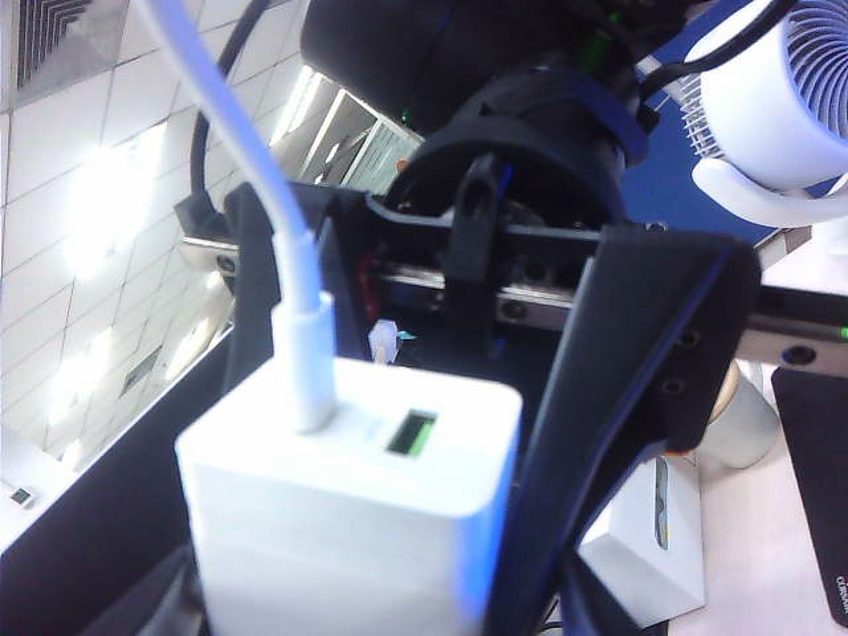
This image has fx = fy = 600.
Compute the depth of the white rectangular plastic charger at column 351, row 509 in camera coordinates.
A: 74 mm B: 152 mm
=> A
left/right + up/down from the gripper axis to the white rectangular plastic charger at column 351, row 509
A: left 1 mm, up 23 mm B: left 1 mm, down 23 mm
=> A
